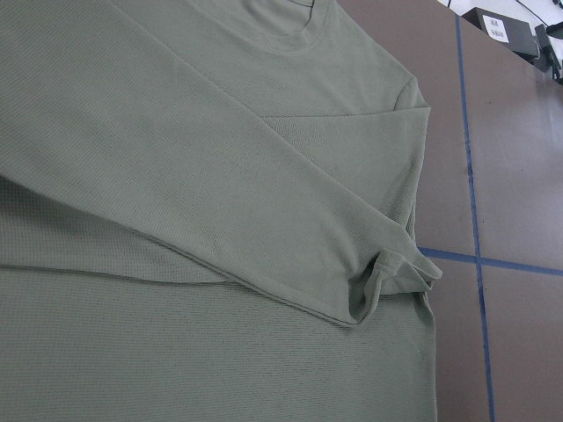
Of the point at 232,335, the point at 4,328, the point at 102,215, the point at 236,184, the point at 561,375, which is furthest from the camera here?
the point at 561,375

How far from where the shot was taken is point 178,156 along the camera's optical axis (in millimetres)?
338

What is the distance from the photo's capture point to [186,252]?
0.322 meters

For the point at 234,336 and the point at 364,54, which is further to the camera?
the point at 364,54

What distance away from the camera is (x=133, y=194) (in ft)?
1.017

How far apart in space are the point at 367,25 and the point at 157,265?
0.406 meters

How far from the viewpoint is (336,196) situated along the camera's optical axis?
428 millimetres

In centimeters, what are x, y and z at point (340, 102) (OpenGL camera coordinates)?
(6.7, 12.6, -46.4)

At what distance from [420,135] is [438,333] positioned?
9.60 inches

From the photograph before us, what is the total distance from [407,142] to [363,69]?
10.6 centimetres

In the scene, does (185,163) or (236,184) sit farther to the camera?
(236,184)

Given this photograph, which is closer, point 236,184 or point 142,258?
point 142,258

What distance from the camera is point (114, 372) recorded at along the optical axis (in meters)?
0.282

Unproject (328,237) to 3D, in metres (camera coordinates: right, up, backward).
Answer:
(0.047, -0.024, -0.410)

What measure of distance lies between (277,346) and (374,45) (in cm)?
38.9

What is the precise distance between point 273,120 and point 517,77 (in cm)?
57.7

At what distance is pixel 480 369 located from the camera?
514 millimetres

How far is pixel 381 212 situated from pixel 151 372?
0.288 m

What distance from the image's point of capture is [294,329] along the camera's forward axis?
0.369 metres

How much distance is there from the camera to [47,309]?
267mm

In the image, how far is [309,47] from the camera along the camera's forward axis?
1.490 feet

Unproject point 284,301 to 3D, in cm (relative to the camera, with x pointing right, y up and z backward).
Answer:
(0.2, -7.9, -36.7)

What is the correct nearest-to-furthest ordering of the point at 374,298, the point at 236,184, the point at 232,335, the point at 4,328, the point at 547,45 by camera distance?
1. the point at 4,328
2. the point at 232,335
3. the point at 236,184
4. the point at 374,298
5. the point at 547,45
